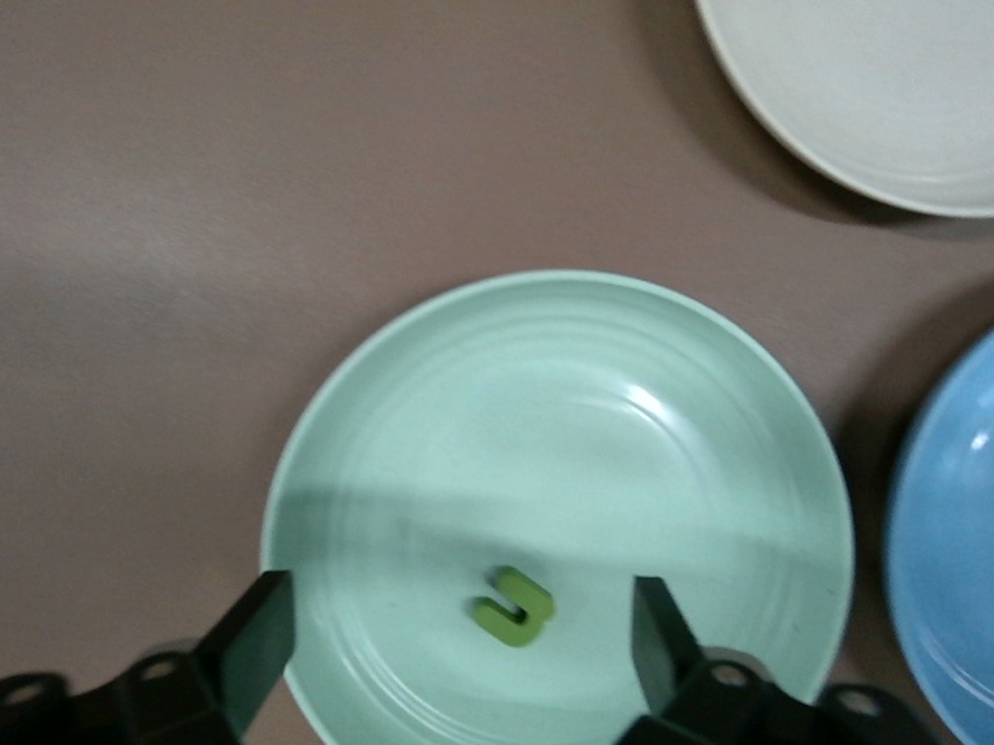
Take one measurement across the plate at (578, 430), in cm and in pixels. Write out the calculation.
Actual size ≈ 19.4 cm
Edges: (267, 508), (847, 508)
Apparent size = 847 − 267 = 580 px
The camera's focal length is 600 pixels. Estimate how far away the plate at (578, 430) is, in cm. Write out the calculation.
Distance from the camera = focal length × actual size / apparent size = 600 × 19.4 / 580 = 20.1 cm
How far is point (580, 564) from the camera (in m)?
0.224
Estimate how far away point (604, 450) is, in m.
0.221
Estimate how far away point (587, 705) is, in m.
0.225
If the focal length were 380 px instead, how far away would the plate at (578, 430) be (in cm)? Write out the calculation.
Distance from the camera = focal length × actual size / apparent size = 380 × 19.4 / 580 = 12.7 cm
